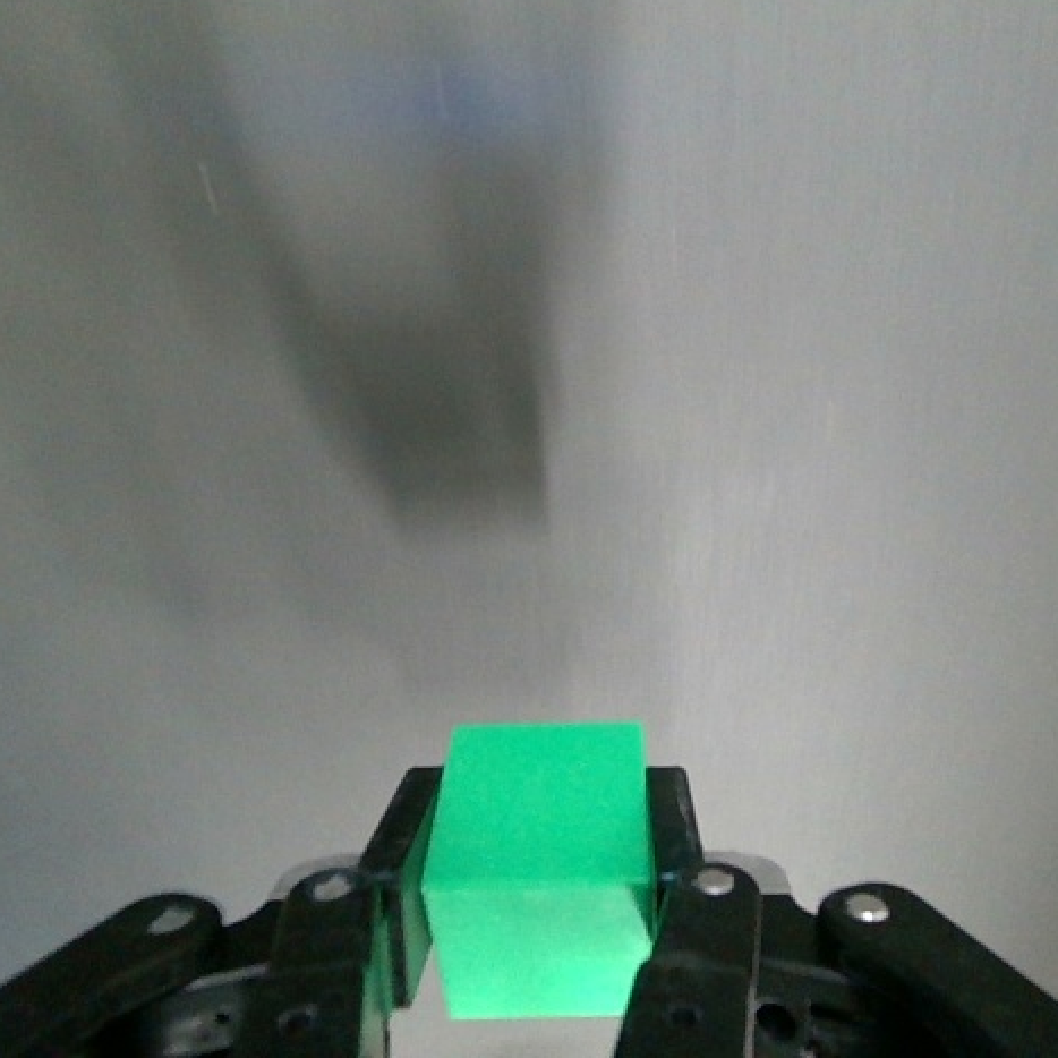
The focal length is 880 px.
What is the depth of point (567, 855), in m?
0.134
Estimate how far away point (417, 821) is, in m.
0.140
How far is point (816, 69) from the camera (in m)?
0.155
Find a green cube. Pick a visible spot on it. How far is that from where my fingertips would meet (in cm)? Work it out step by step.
Where the fingertips would meet: at (547, 856), depth ≈ 16.4 cm
Green cube: at (540, 866), depth ≈ 13.2 cm
Forward = object depth - fingertip depth = 13.2 - 16.4 = -3.2 cm
Right of the fingertips ≈ 0.1 cm
Down from the fingertips ≈ -1.1 cm
Total distance = √(forward² + right² + down²) = √((-3.2)² + 0.1² + (-1.1)²) = 3.4 cm
